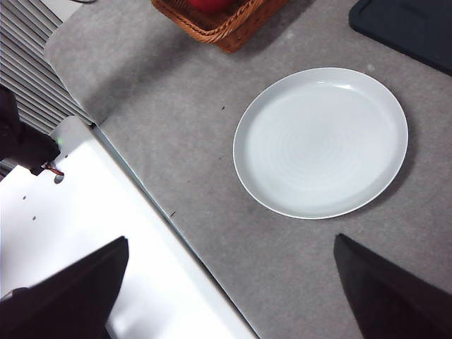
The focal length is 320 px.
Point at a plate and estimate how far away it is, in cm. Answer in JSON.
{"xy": [321, 141], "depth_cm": 36.1}
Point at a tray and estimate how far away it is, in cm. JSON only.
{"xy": [413, 29], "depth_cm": 37.1}
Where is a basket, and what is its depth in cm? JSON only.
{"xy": [226, 24], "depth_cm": 40.7}
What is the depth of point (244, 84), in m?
0.441
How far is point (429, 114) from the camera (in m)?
0.332
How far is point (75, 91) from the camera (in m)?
0.580
